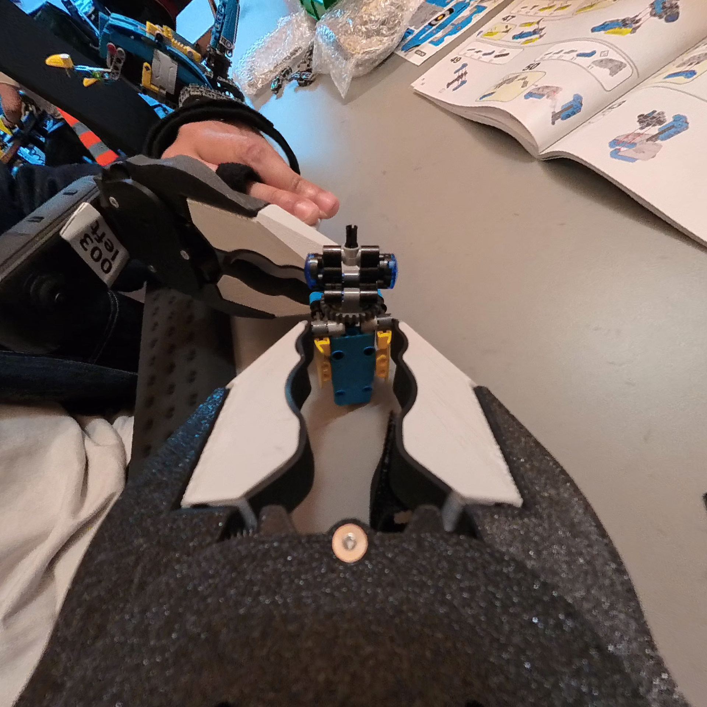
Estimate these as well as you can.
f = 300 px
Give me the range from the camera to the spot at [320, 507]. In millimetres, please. 174 mm
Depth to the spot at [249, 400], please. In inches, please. 3 in
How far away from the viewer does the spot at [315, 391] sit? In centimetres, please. 21 cm
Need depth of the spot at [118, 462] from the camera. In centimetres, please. 29 cm
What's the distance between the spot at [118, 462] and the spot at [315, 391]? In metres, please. 0.23 m
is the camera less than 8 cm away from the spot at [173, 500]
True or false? true
